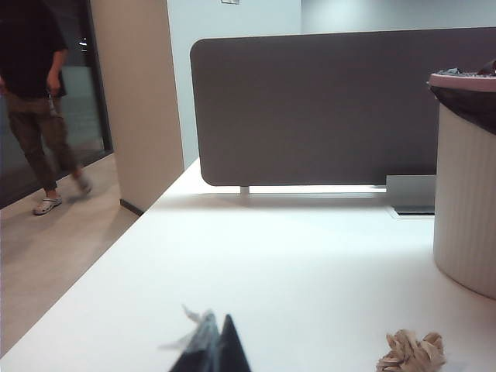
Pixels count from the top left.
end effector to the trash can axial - 30.1 centimeters
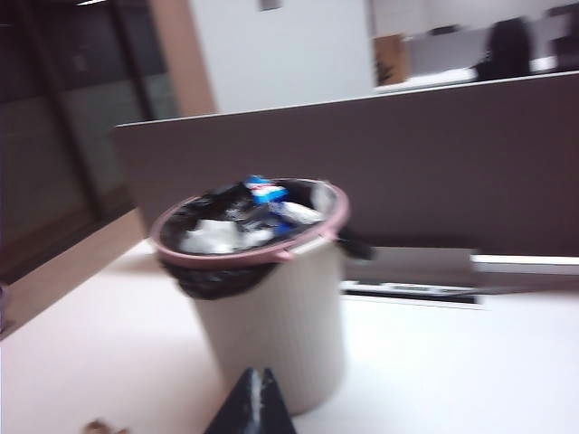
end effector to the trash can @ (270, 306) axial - 27.8 centimeters
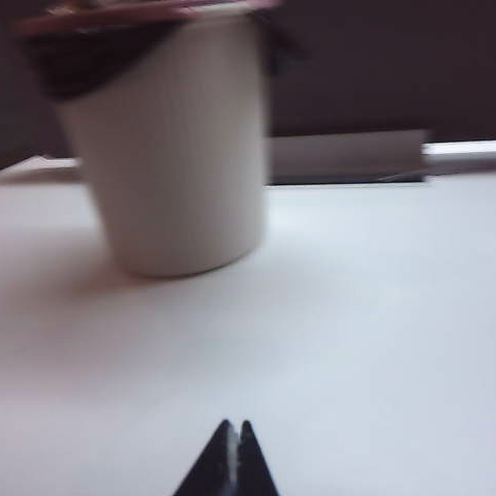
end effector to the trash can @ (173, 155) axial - 34.8 centimeters
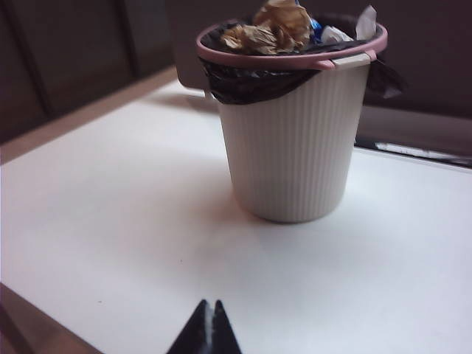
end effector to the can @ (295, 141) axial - 32.1 centimeters
